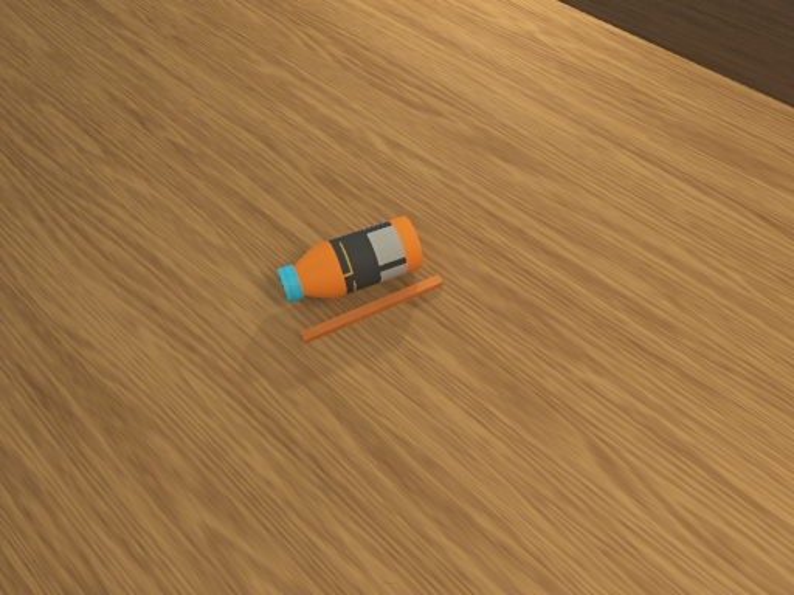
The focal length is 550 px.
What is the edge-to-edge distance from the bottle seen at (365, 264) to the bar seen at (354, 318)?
roughly 1 cm
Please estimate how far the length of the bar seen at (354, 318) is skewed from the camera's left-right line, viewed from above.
roughly 27 degrees
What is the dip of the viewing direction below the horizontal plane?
roughly 58 degrees
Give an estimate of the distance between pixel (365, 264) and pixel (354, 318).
roughly 5 cm
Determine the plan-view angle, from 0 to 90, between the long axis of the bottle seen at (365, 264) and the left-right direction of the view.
roughly 23 degrees
